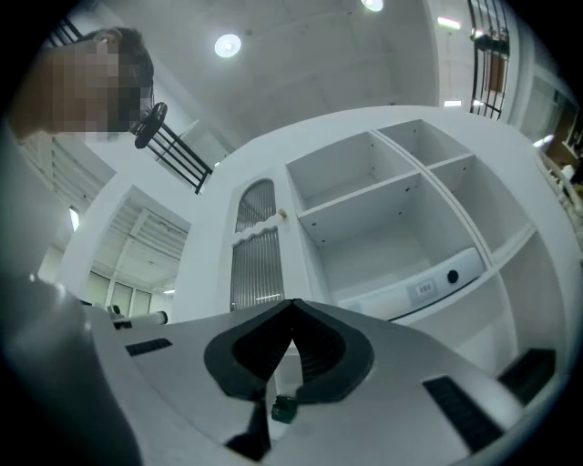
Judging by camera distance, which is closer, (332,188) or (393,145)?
(393,145)

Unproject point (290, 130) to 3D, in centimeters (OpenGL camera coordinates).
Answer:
(-3.5, 121.9, -144.8)

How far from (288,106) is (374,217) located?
4517 mm

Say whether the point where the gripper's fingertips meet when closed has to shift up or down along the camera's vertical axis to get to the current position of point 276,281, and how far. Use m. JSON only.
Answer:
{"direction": "down", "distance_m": 0.070}

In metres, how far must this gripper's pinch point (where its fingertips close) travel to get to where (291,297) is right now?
0.20

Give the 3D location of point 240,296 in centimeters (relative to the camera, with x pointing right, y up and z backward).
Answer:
(-14.2, -17.8, -34.3)

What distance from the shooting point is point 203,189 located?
186.4cm

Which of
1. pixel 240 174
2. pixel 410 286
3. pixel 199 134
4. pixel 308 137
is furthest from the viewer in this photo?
pixel 199 134

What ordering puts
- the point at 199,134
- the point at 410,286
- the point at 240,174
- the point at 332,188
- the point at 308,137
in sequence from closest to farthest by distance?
the point at 410,286 < the point at 332,188 < the point at 308,137 < the point at 240,174 < the point at 199,134

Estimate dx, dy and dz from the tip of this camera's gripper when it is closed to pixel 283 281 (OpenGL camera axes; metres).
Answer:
(-0.014, -0.063, -0.198)

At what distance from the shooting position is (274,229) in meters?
0.40

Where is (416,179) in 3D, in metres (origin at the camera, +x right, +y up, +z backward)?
(0.365, 0.152, -0.311)

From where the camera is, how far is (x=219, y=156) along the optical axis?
3.77m

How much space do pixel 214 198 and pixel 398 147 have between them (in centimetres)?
158.5

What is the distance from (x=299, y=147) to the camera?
1.12 metres

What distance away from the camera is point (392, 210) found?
42.3cm

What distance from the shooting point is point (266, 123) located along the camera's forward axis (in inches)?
138.17

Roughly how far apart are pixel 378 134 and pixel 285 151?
0.93 m

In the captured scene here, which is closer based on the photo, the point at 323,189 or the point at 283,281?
the point at 283,281

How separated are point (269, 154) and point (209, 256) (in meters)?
1.12

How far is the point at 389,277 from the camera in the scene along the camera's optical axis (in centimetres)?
41.0

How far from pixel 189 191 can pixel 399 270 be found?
2063mm

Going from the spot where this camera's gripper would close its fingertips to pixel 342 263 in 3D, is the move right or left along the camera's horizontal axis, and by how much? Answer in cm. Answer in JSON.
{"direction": "right", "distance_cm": 19.7}

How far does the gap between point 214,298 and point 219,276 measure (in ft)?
1.47

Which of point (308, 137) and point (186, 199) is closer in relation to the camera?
point (308, 137)

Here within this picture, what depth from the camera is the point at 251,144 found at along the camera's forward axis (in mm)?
1792

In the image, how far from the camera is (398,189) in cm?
34.3
